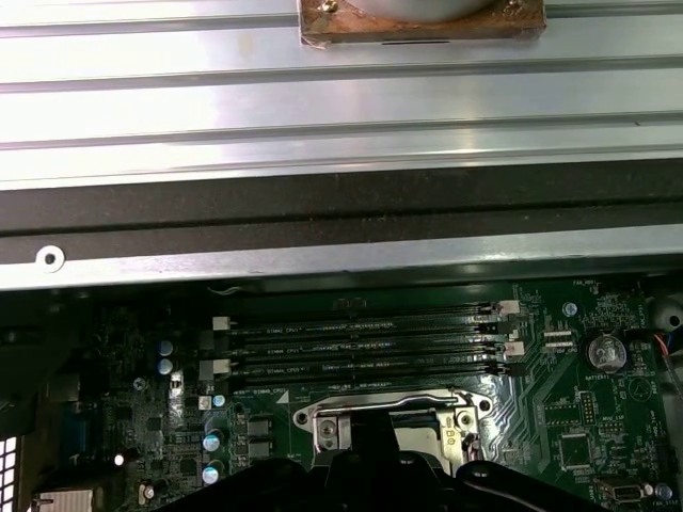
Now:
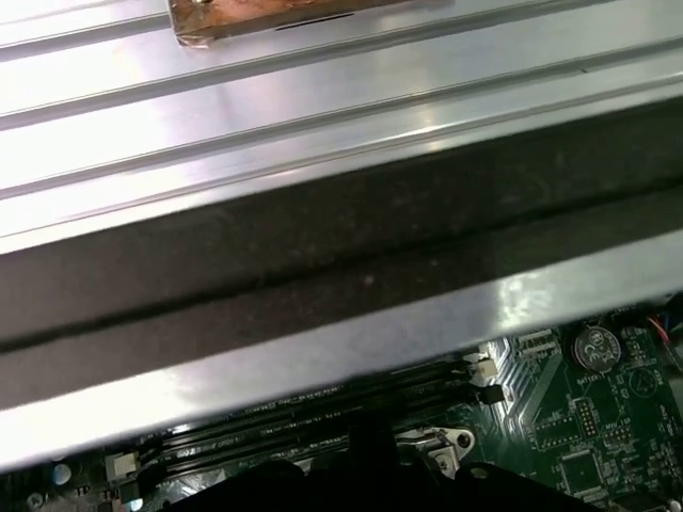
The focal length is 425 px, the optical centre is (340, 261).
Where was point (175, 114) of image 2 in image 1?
[288, 99]
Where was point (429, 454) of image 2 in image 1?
[455, 410]
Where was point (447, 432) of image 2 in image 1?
[472, 396]
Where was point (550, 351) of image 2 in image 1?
[567, 348]
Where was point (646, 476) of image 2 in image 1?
[628, 464]
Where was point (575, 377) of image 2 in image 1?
[584, 373]
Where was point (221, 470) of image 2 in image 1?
[286, 390]
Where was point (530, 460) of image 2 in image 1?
[536, 432]
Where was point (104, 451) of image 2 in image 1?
[198, 355]
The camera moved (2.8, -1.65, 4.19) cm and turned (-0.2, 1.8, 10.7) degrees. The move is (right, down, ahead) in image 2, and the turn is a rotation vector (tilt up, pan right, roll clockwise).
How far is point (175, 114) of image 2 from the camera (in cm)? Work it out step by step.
In image 1: (288, 99)
Lens distortion: small
Without the rotation = (288, 99) rotated by (0.2, -1.8, -10.7) degrees = (245, 110)
Parallax in x = 245 - 175 = 70 px
Pixels from centre = 245 - 340 = -95 px
Depth = (focal length * move right - pixels from centre * move ahead) / parallax = (425 * 2.8 - (-95) * 4.19) / 70 = (1190 - (-398.05)) / 70 = 1588.05 / 70 = 22.7 cm
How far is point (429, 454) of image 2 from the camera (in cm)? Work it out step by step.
In image 1: (455, 410)
Lens distortion: small
Without the rotation = (455, 410) rotated by (0.2, -1.8, -10.7) degrees = (466, 385)
Parallax in y = 385 - 454 = -69 px
Pixels from centre = 385 - 261 = 124 px
Depth = (focal length * move down - pixels from centre * move ahead) / parallax = (425 * (-1.65) - 124 * 4.19) / (-69) = (-701.25 - 519.56) / (-69) = -1220.81 / (-69) = 17.7 cm
